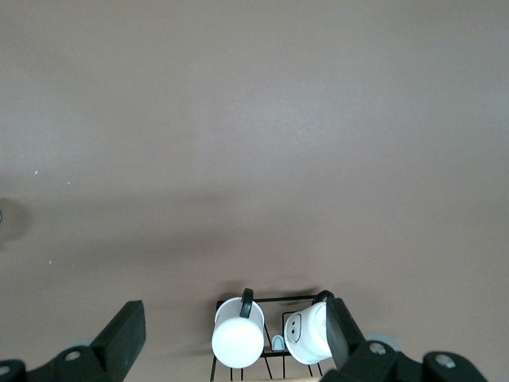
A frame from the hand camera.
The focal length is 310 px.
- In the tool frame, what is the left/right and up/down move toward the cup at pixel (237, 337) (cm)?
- It's 1.8 centimeters left and 21.7 centimeters down in the gripper's frame.
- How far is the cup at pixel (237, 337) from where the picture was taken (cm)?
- Close to 50.3 centimeters.
